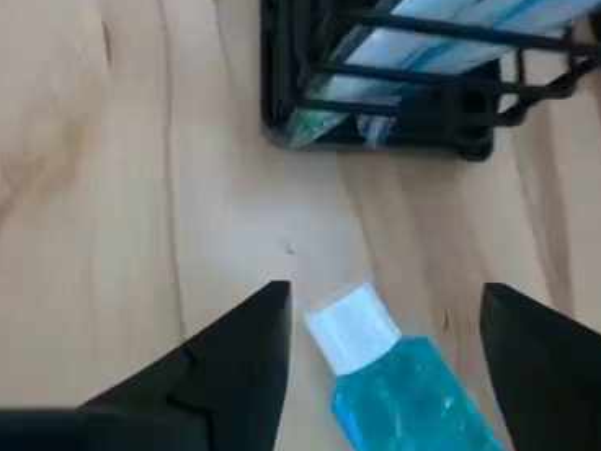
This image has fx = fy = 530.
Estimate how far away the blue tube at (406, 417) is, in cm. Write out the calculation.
Real size ≈ 3.6 cm
Opposite edges: (354, 450), (460, 384)
Size in the image = sqrt((460 - 354)^2 + (450 - 384)^2) = 125 px
Depth = focal length * real size / size in the image = 530 * 3.6 / 125 = 15.3 cm
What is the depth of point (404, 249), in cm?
17.8
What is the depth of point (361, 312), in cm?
14.9
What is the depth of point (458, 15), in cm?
10.2
